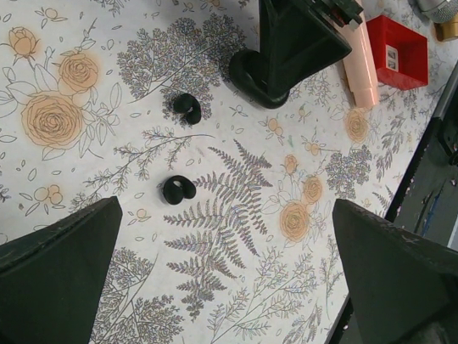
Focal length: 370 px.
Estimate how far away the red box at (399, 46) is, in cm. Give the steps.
Physical size: about 8.9 cm
Edge pixels: (394, 20), (409, 89)
Apparent size = sqrt((409 - 394)^2 + (89 - 20)^2) = 71 px
Depth = focal length * physical size / apparent size = 370 * 8.9 / 71 = 46.4 cm
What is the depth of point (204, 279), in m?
0.308
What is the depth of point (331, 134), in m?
0.407
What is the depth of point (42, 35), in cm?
25.4
